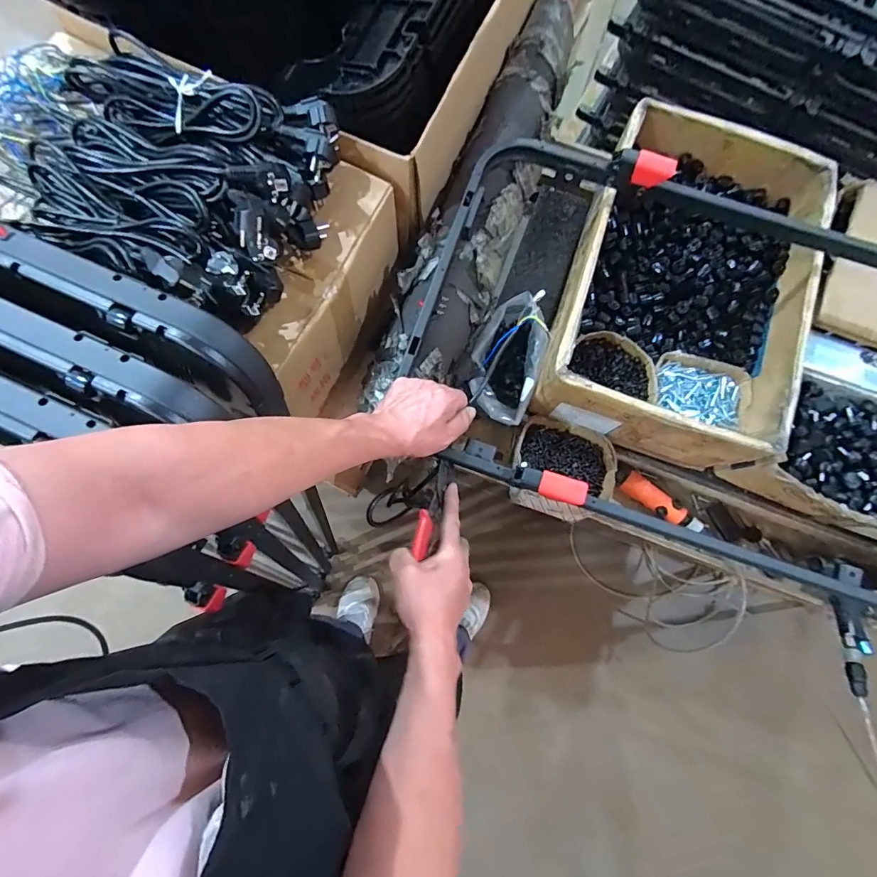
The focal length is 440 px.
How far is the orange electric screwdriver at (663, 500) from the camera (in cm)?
79.3
